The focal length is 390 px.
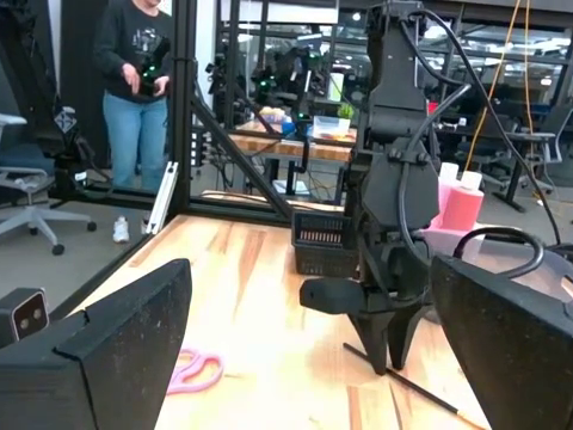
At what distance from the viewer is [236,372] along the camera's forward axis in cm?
38.9

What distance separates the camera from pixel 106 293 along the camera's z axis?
49.8cm

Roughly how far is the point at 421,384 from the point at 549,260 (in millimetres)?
310

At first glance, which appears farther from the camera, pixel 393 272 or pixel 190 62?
pixel 190 62

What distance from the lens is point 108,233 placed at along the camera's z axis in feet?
9.042

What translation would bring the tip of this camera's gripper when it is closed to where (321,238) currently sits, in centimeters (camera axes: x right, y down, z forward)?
(5.5, 2.4, 61.4)

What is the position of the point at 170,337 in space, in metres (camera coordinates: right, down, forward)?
(-0.027, 0.029, 0.090)

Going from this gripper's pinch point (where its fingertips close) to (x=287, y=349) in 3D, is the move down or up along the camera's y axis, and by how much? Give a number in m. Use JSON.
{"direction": "down", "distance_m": 0.130}

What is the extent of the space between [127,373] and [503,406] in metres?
0.079

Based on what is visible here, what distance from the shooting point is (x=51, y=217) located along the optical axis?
274.6 cm

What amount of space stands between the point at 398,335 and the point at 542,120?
442.1 cm

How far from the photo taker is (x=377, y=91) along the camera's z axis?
0.420 meters

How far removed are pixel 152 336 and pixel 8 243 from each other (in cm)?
294.3

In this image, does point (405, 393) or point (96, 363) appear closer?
point (96, 363)

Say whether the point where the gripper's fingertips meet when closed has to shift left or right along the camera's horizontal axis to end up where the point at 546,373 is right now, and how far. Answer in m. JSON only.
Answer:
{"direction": "right", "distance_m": 0.038}

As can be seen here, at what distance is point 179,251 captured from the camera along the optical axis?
2.097ft

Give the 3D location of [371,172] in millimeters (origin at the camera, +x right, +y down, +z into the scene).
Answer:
(79, -39, 360)

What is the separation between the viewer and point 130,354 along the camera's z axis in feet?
0.239

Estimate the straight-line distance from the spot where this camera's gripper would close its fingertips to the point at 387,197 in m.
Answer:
0.258

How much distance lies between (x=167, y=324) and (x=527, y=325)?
3.00 inches

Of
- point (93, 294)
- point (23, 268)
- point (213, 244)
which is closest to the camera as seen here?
point (93, 294)

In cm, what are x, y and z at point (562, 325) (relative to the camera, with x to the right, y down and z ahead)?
(4.9, 2.0, 6.9)

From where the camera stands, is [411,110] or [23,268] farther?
[23,268]

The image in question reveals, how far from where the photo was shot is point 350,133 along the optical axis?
1.901 metres

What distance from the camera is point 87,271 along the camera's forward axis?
2231mm

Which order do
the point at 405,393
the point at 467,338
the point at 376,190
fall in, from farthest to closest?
the point at 405,393 > the point at 376,190 > the point at 467,338

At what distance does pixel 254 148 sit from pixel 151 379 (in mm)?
1795
